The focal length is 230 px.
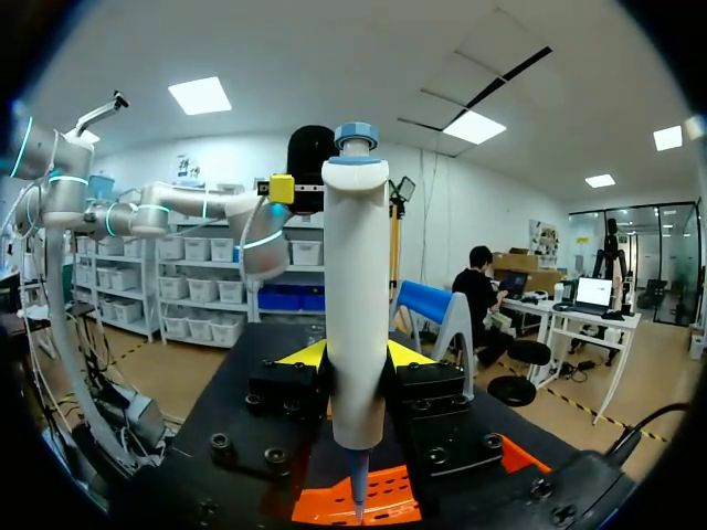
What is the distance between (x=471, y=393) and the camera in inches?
17.11

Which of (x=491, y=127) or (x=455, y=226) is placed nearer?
(x=491, y=127)

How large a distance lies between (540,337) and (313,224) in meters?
2.269

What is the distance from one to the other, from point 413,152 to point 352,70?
1688 mm

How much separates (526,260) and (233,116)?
15.237 feet

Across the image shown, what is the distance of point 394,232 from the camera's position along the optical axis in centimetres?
231.1

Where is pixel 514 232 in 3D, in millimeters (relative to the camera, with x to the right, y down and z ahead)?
(2739, -444, 3417)

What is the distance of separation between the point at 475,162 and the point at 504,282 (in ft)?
6.966

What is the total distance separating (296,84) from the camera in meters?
1.681

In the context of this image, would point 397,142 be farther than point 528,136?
Yes

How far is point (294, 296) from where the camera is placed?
2.098m

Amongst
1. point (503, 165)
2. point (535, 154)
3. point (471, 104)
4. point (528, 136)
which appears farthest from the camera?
point (503, 165)

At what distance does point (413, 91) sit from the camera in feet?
5.721

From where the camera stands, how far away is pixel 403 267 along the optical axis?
2942 mm

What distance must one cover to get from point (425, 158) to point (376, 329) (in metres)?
3.405

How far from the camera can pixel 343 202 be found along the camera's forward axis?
0.268ft

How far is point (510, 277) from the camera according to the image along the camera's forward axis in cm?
205.0

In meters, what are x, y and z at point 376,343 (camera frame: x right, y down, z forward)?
(0.007, 0.034, 0.088)

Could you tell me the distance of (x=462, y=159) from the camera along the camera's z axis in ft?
10.352

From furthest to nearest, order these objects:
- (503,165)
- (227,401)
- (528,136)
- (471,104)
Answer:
(503,165) > (528,136) > (471,104) > (227,401)

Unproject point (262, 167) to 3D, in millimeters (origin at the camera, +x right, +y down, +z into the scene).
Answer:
(-1175, -1111, 2544)

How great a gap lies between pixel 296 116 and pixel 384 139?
1208mm

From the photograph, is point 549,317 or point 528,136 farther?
point 528,136
